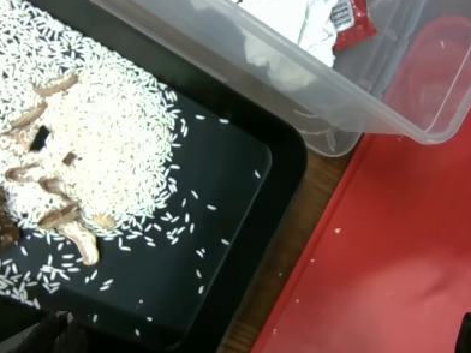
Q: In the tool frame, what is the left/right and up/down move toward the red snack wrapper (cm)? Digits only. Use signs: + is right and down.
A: 6.2, -5.8
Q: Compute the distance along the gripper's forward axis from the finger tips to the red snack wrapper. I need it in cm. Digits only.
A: 24.2
